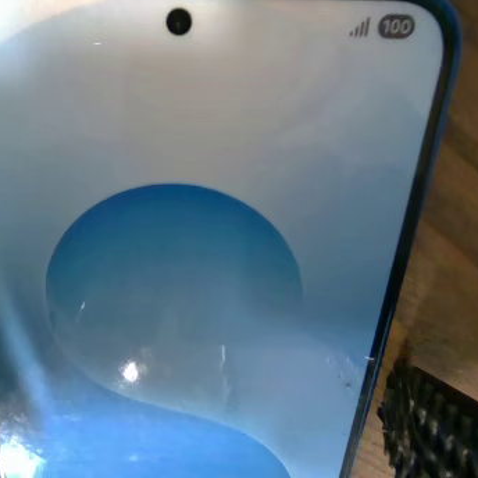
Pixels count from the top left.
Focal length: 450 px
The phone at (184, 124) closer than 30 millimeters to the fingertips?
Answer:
nope
